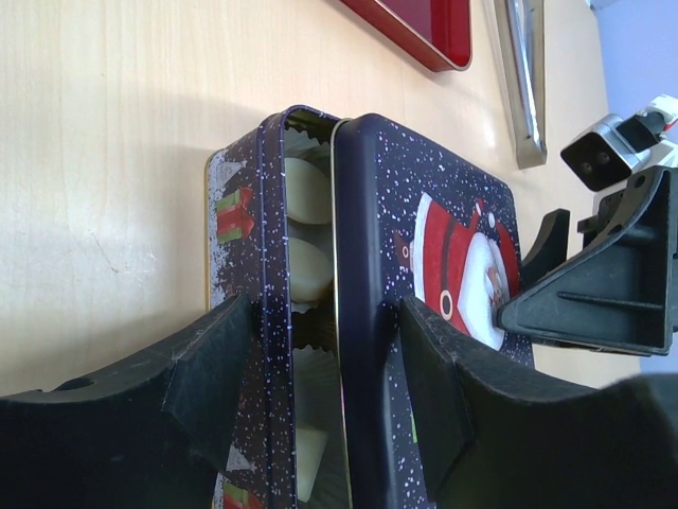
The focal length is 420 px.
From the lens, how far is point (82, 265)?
14.3 cm

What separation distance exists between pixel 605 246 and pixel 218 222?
0.634ft

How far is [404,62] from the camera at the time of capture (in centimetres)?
29.5

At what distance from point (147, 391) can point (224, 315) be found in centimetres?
5.1

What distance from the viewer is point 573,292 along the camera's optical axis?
21.4cm

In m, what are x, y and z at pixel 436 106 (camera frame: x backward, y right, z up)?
(-0.319, 0.073, 0.119)

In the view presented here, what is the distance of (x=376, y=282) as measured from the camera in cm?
14.0

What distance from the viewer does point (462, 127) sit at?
1.122 feet

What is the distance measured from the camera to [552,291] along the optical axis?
0.698 feet

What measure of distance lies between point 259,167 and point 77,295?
76 mm

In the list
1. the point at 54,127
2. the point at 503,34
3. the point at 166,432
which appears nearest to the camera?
the point at 166,432

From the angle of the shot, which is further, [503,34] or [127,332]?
[503,34]

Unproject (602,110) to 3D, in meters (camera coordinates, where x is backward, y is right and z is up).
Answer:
(-0.689, 0.437, 0.251)

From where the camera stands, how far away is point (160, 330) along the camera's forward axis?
6.26 inches

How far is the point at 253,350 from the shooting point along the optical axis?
0.142 m

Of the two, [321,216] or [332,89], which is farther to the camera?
[332,89]

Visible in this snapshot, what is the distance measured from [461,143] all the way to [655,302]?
0.606 ft
